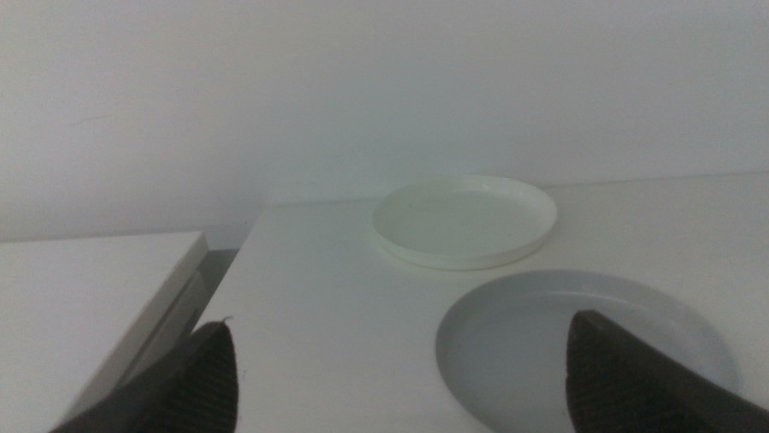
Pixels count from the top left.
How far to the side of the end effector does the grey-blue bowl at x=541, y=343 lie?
Right 11.1 cm.
